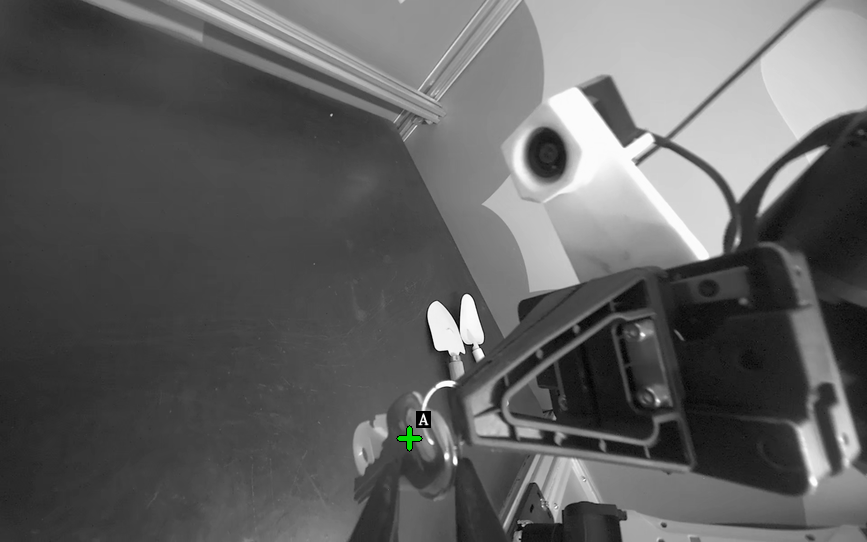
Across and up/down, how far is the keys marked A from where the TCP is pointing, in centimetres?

left: 0.5 centimetres; up: 0.3 centimetres

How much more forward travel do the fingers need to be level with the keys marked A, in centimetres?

0.9 centimetres

